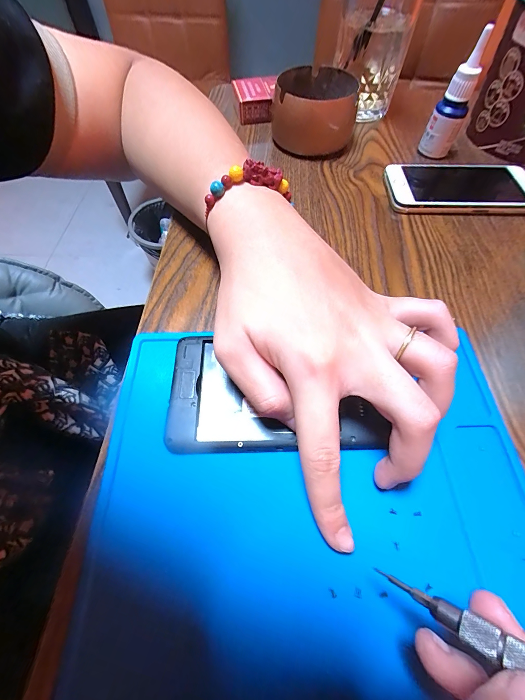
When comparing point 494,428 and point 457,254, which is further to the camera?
point 457,254

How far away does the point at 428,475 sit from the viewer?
6.32 inches

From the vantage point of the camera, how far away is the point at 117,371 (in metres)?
0.399

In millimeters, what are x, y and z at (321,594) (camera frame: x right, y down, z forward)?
(27, 113, 138)

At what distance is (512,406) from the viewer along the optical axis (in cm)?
18.3

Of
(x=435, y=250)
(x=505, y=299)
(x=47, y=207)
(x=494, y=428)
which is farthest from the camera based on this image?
(x=47, y=207)

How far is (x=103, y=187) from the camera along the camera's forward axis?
133.5 centimetres

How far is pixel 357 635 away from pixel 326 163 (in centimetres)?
36.2

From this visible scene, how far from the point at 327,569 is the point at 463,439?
106 mm

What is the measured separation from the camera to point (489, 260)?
24.2 centimetres

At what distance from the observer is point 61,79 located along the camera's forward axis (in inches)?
8.77

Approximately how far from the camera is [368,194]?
0.287 metres

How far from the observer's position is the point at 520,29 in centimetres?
25.4

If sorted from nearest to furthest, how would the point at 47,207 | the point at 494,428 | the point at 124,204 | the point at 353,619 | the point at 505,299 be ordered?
the point at 353,619
the point at 494,428
the point at 505,299
the point at 124,204
the point at 47,207

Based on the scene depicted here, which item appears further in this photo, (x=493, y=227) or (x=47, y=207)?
(x=47, y=207)

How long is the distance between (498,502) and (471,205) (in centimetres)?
24.5

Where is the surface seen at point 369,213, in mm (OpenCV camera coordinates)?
(98, -125, 271)

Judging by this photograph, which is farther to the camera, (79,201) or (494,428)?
(79,201)

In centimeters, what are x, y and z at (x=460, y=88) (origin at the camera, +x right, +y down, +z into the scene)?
(18.6, -24.6, 27.8)

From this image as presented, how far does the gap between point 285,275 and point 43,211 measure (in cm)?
164.8

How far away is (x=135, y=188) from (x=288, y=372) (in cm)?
127.9

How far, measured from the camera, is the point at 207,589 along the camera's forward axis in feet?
0.462

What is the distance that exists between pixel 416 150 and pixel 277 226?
0.274 metres
